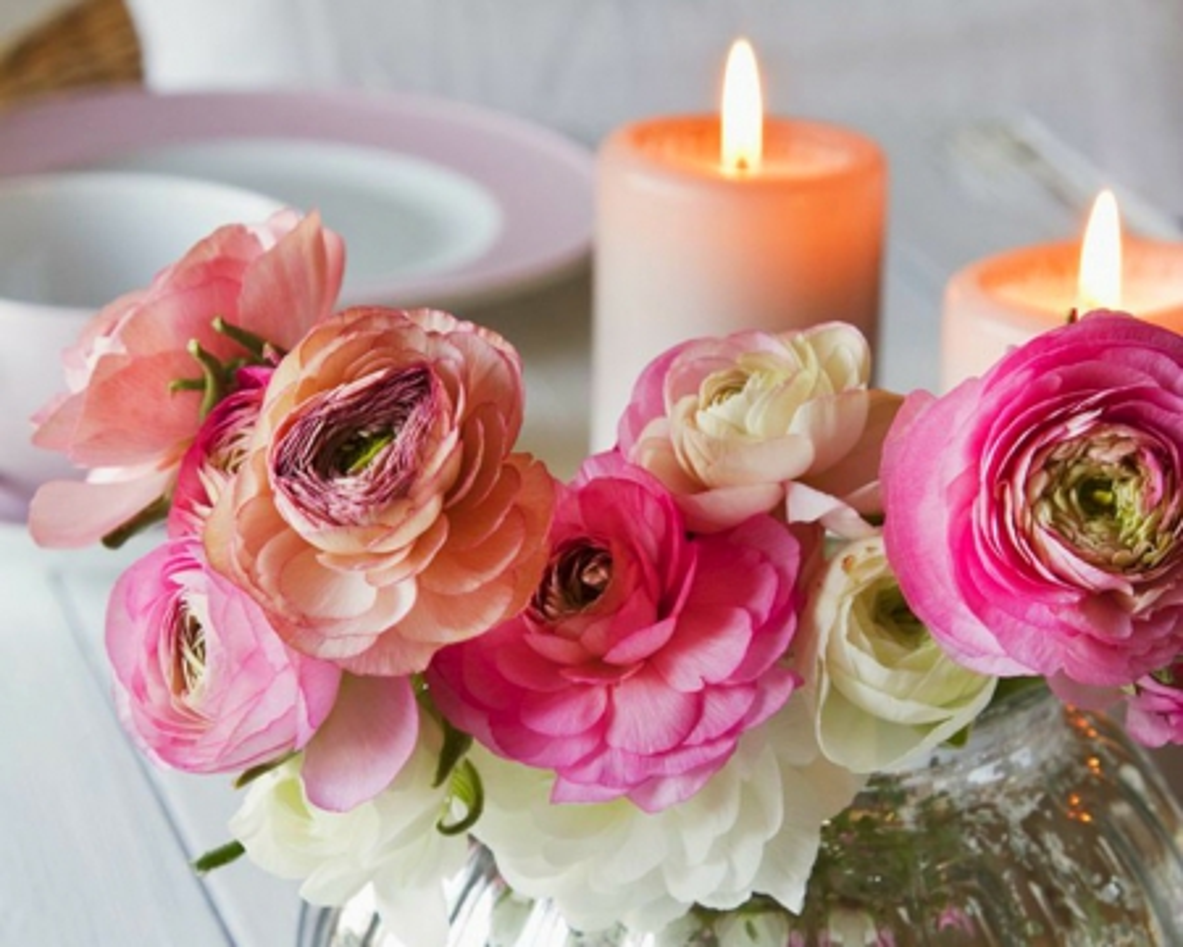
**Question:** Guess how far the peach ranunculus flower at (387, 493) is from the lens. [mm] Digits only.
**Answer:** 515

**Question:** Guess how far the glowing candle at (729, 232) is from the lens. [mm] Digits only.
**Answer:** 815

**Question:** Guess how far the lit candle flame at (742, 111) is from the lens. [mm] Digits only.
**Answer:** 842

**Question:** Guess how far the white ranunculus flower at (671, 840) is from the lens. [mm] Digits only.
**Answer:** 559

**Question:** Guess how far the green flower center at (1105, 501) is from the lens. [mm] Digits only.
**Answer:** 522

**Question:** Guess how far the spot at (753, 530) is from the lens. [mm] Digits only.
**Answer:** 554

